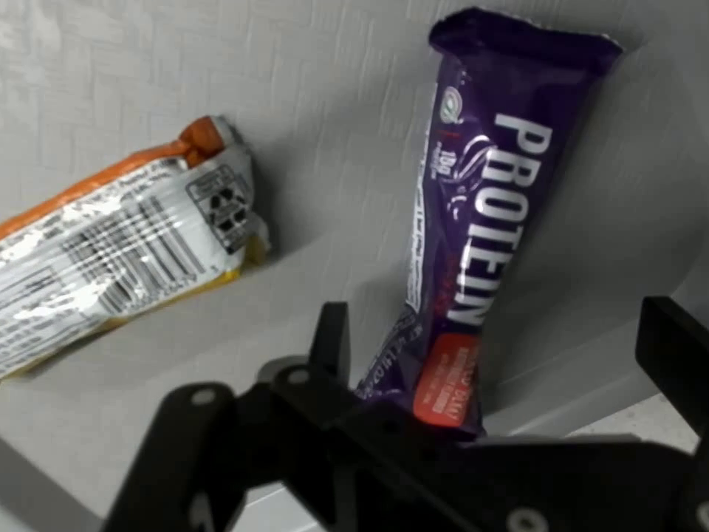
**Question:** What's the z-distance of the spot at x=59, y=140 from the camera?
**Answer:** 0.167m

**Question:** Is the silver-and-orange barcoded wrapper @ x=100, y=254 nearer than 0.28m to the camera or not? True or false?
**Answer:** True

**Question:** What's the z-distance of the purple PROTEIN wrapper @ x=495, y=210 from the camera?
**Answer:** 0.140m

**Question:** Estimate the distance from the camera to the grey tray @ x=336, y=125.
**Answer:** 0.159m

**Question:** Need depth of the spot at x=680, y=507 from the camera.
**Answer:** 0.068m

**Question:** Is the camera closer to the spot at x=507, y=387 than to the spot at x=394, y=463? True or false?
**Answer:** False

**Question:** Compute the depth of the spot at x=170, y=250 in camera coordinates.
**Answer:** 0.151m

